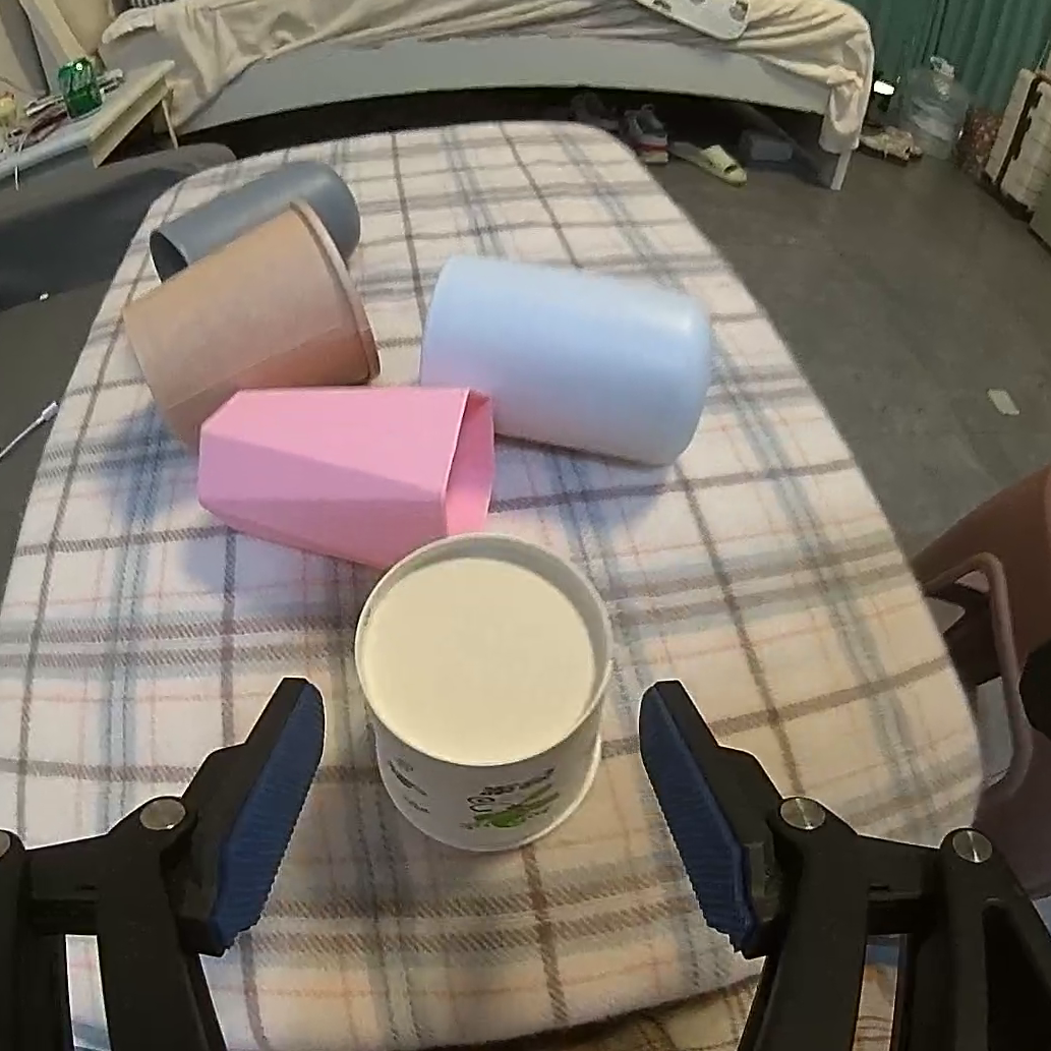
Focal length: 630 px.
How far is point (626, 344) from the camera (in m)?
0.21
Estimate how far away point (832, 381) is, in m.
1.01
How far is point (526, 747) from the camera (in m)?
0.12
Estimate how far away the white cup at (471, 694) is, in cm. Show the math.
Physical size: about 4.9 cm
Endpoints: (371, 716), (610, 665)
Size in pixels = sqrt((610 - 371)^2 + (716 - 665)^2) = 244 px
Depth = focal length * physical size / size in pixels = 630 * 4.9 / 244 = 12.7 cm
